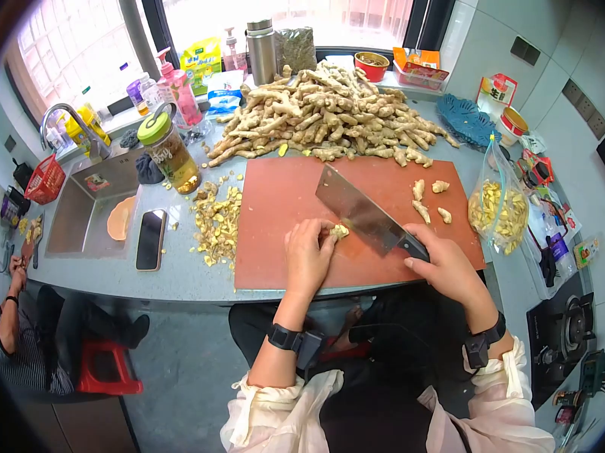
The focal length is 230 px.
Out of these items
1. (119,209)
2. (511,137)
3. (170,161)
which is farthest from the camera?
(119,209)

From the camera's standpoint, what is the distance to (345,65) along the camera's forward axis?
603mm

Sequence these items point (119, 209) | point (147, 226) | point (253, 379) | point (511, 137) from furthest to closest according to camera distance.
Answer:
point (119, 209), point (511, 137), point (147, 226), point (253, 379)

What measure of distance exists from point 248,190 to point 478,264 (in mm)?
542

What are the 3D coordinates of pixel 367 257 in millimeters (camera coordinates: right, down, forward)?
(123, 59, 423)

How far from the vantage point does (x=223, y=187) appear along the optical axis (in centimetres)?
51.4

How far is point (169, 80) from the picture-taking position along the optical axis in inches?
18.23

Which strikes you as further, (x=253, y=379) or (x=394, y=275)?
(x=394, y=275)

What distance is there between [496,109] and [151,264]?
117.8 cm

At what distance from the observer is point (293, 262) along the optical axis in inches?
14.69

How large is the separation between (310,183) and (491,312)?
0.424m

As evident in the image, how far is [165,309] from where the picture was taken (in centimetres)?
112.3

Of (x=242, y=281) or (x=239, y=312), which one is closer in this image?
(x=242, y=281)

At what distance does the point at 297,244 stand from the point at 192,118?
53.0cm

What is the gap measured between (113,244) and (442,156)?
117.8 cm

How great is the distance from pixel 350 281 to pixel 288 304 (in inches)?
4.88

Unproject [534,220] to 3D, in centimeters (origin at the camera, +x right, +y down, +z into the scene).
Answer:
(66.7, -1.2, 41.5)

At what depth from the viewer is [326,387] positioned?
1.103ft

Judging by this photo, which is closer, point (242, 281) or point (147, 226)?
point (242, 281)

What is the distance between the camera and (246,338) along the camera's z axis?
607 millimetres

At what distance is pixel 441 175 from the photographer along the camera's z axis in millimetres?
491

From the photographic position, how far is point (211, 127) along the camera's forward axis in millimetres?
598

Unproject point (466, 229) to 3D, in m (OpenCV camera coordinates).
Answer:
(0.370, 0.010, 0.430)
